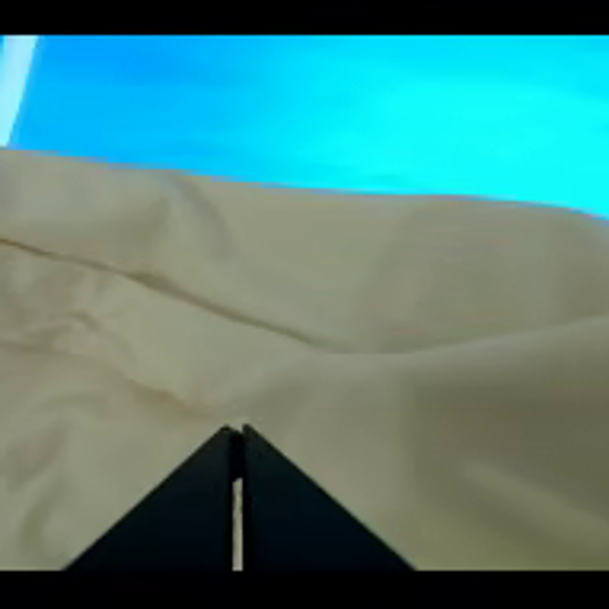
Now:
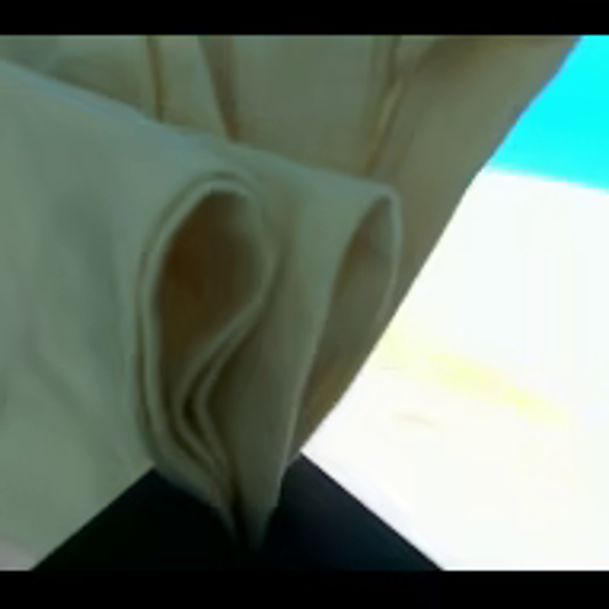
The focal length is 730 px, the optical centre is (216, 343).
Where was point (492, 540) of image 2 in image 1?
out of view
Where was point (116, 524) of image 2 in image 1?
on the gripper
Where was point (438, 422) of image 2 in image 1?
out of view
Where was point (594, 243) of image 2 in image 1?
out of view
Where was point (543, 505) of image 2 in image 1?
out of view
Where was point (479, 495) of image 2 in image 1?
out of view
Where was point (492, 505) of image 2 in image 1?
out of view
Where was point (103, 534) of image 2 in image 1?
on the gripper
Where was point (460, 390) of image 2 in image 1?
out of view
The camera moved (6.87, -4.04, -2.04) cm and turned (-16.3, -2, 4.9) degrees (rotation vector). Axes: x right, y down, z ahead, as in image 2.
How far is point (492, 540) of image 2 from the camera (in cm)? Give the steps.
Match in image 1: out of view, so can't triangulate
Estimated depth ≈ 24.2 cm
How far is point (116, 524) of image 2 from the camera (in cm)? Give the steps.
Match in image 1: it moves with the camera, so can't triangulate
Estimated depth ≈ 11.5 cm
